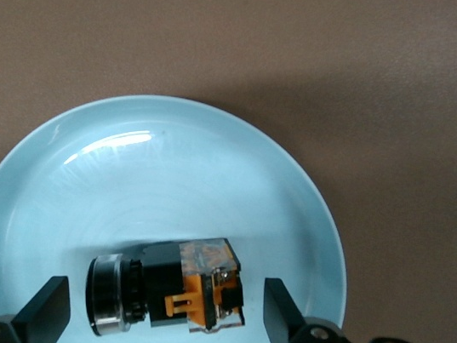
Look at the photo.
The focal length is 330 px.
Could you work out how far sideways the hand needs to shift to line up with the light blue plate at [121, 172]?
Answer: left by 2.2 cm
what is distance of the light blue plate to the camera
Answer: 16.2 cm
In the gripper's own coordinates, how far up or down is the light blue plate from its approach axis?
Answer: up by 6.2 cm
